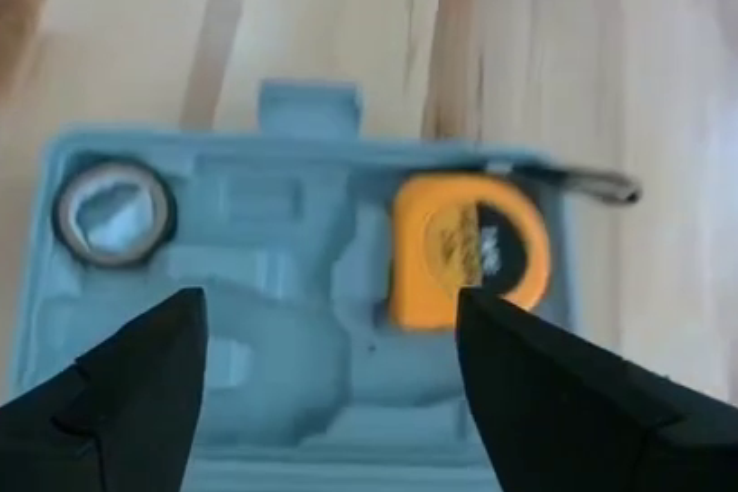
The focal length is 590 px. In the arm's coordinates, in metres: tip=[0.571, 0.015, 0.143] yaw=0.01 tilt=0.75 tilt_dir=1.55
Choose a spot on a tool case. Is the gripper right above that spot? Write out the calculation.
Tool case: at (340, 447)
Spot straight below the gripper: (310, 394)
Gap right in the picture: about 0.011 m
Gap up in the picture: about -0.019 m
Picture right, in the arm's axes = (cos(yaw), sin(yaw)) = (cos(0.01), sin(0.01)) = (1.000, 0.010)
Picture up, in the arm's axes = (-sin(yaw), cos(yaw)) = (-0.010, 1.000)
Move = gap right * picture right + gap up * picture up = 0.011 * (1.000, 0.010) + (-0.019) * (-0.010, 1.000) = (0.011, -0.019) m
Target = tip + move = (0.571, 0.015) + (0.011, -0.019) = (0.582, -0.004) m
Length of the move = sqrt(0.011^2 + (-0.019)^2) = 0.022 m
Lined up (within 0.02 m)? 0.022 >= 0.02, so no
